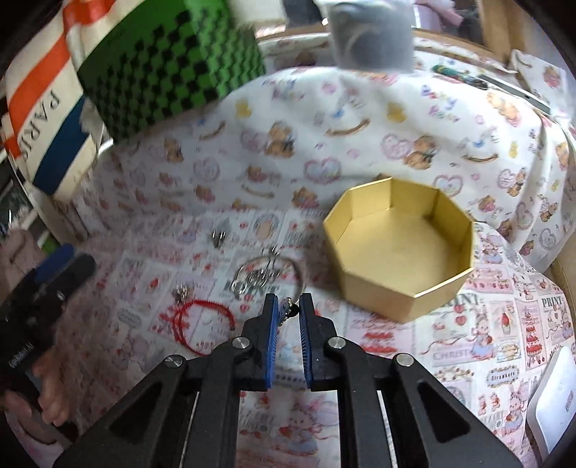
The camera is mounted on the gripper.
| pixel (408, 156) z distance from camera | 6.7 inches |
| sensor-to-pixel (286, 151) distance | 7.7 inches |
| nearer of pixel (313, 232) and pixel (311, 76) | pixel (311, 76) |
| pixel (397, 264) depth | 6.8 inches |
